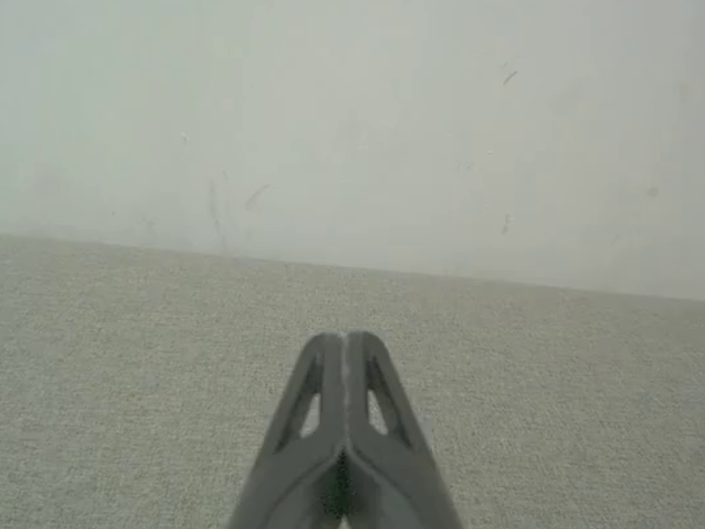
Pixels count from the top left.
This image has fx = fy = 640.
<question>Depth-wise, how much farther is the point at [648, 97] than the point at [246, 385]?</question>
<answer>22.0 centimetres</answer>
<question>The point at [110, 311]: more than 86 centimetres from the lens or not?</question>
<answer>no</answer>
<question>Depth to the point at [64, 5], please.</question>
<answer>49.1 centimetres</answer>
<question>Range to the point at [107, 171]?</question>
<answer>55.9 centimetres</answer>
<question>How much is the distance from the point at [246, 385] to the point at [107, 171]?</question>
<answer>33.5 centimetres</answer>
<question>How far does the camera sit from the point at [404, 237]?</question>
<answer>58.8 centimetres</answer>
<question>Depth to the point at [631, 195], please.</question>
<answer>56.6 centimetres</answer>
